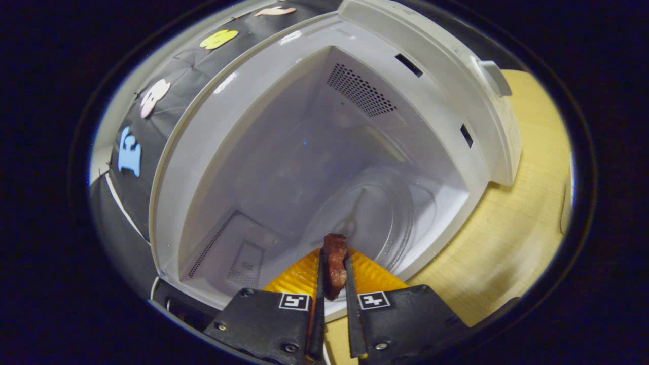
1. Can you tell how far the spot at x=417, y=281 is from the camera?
Roughly 0.150m
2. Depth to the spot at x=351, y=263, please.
Roughly 0.107m
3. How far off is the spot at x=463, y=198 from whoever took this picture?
Roughly 0.126m
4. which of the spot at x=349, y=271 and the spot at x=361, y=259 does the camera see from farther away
The spot at x=361, y=259
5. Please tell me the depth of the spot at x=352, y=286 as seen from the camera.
Roughly 0.076m
